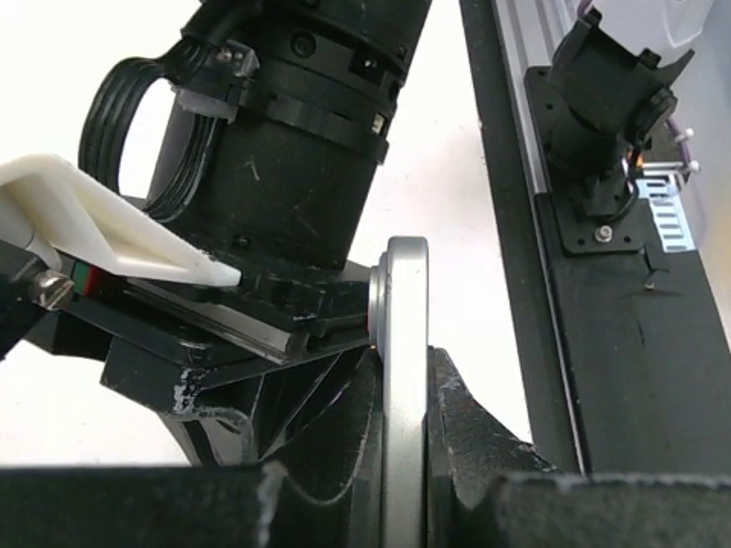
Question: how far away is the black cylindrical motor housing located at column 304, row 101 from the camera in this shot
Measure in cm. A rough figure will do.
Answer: approximately 15cm

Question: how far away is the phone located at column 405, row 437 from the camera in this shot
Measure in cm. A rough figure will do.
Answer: approximately 10cm

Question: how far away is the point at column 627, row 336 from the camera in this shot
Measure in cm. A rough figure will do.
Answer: approximately 45cm

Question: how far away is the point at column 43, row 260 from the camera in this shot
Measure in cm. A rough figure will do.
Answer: approximately 9cm

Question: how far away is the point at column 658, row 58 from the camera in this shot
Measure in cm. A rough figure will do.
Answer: approximately 37cm

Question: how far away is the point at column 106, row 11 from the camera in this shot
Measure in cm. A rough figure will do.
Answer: approximately 59cm

